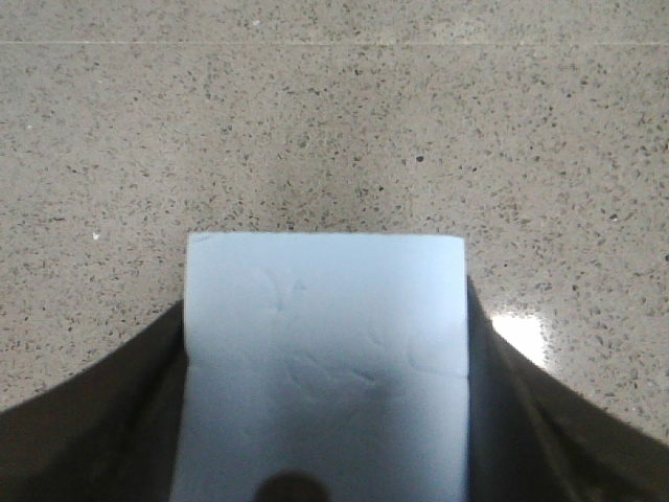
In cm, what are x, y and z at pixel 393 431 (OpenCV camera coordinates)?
(1.1, 3.8, 9.6)

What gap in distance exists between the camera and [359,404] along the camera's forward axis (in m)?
0.10

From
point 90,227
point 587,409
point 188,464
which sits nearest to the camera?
point 587,409

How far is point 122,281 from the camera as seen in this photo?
0.799 ft

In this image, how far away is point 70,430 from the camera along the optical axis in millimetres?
67

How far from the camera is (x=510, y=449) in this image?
8.3 cm

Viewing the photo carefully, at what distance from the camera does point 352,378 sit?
9.7 cm

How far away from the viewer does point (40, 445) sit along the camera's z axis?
6.4 centimetres

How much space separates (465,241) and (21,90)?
251mm

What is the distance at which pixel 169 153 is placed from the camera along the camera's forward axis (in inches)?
10.24

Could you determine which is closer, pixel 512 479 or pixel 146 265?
pixel 512 479

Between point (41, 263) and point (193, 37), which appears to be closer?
point (41, 263)

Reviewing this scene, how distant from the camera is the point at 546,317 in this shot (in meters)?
0.21

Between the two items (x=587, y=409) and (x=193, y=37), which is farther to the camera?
(x=193, y=37)

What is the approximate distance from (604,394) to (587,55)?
15.2 cm

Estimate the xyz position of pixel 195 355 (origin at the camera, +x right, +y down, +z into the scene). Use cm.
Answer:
(-2.7, 2.4, 9.9)

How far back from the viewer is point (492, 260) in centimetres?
22.2

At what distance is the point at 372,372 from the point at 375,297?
14 mm

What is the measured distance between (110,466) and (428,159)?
19.4cm

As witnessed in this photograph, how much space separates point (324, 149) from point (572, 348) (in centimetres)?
13.9

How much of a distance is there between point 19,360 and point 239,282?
19.6 cm

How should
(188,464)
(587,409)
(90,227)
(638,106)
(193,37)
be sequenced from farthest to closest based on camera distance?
(193,37)
(90,227)
(638,106)
(188,464)
(587,409)

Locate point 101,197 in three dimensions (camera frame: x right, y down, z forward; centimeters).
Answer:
(-11.7, -1.5, 25.8)
